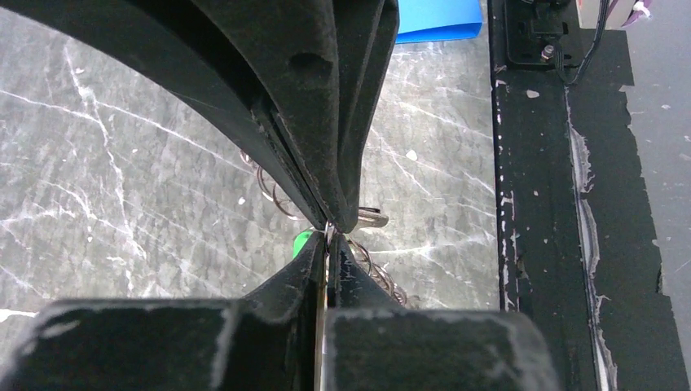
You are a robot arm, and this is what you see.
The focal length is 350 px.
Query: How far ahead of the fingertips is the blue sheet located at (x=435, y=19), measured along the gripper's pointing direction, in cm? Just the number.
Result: 27.9
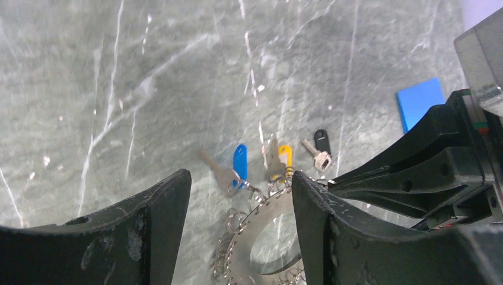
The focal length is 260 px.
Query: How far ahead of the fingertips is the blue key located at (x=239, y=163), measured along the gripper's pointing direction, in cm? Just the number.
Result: 7.3
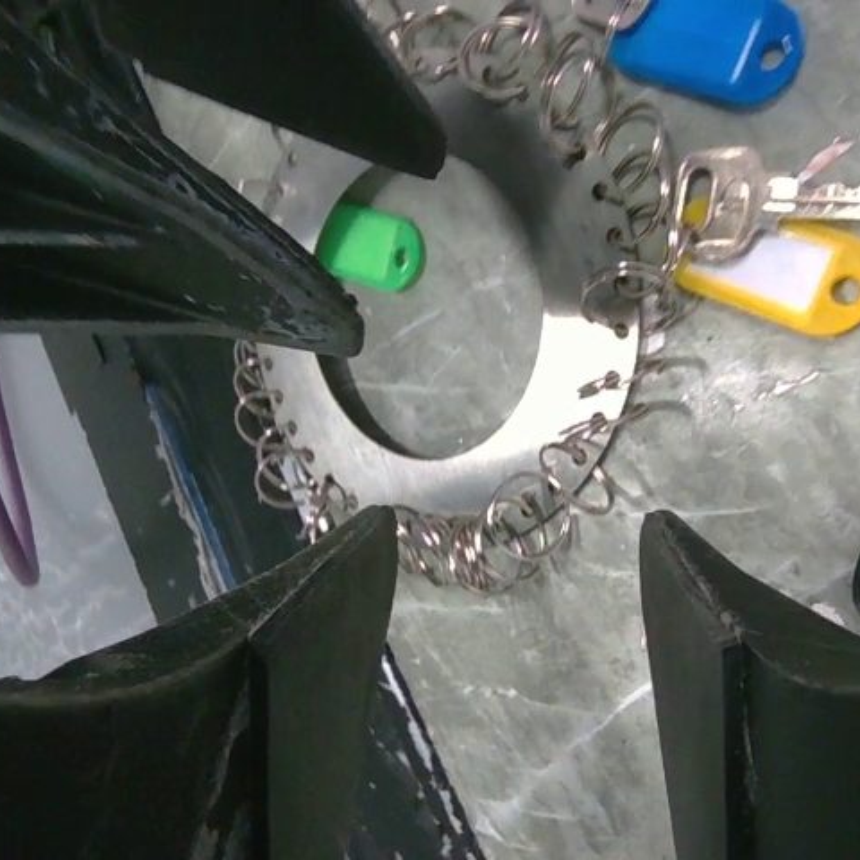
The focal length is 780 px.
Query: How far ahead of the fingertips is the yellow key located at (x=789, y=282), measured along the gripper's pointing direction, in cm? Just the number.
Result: 4.8
